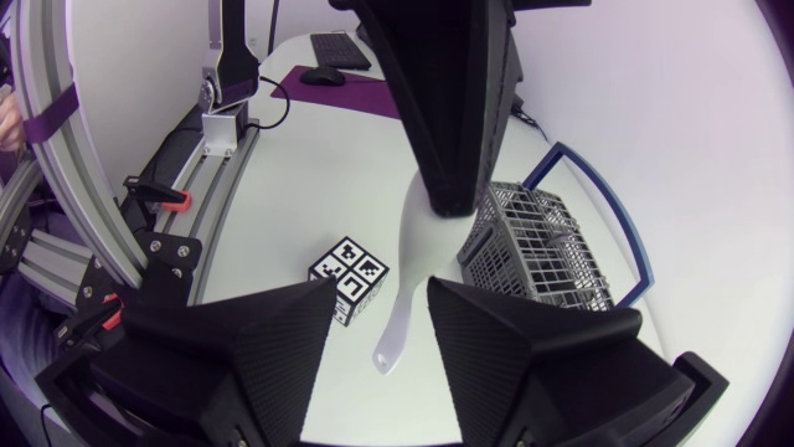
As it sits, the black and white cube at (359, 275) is 6.0 cm tall.
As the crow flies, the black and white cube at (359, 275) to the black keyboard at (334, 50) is 90.8 cm.
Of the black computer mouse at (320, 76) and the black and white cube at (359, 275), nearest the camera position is the black and white cube.
